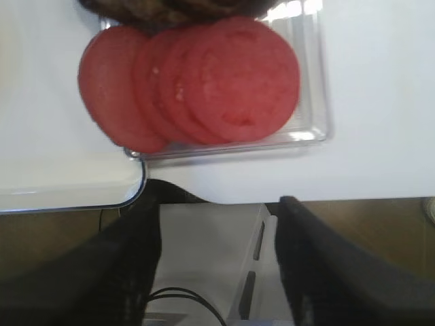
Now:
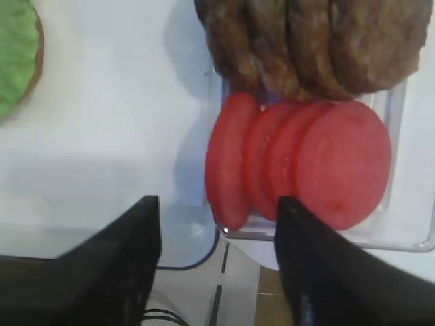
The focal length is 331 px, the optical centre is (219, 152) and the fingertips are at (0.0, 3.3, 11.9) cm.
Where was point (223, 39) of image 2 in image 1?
out of view
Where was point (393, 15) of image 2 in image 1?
out of view
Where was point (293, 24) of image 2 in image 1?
out of view
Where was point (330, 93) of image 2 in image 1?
[198, 8]
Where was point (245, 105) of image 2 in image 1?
[125, 36]
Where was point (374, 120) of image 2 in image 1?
[266, 32]
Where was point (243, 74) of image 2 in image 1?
[103, 4]
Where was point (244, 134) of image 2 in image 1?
[132, 63]
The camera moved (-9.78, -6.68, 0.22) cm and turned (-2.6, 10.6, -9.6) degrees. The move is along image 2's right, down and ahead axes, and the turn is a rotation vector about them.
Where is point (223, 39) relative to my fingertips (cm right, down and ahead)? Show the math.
Match in image 1: out of view, so can't triangulate
Estimated depth ≈ 16.3 cm
Right of the camera = (x - centre x) × depth / focal length = (223 - 219) × 16.3 / 331 = 0.2 cm
Down from the camera = (y - centre y) × depth / focal length = (39 - 152) × 16.3 / 331 = -5.6 cm
Offset = (right, down, depth) - fingertips = (0.2, -5.6, 16.3) - (0.0, 3.3, 11.9) = (0.2, -8.9, 4.4) cm
Is that point where the fingertips would close? no
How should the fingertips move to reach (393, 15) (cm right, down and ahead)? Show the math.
Match in image 1: out of view, so can't triangulate
Estimated depth ≈ 18.7 cm
Right of the camera = (x - centre x) × depth / focal length = (393 - 219) × 18.7 / 331 = 9.8 cm
Down from the camera = (y - centre y) × depth / focal length = (15 - 152) × 18.7 / 331 = -7.7 cm
Offset = (right, down, depth) - fingertips = (9.8, -7.7, 18.7) - (0.0, 3.3, 11.9) = (9.8, -11.0, 6.8) cm
Is that point where the fingertips would close? no
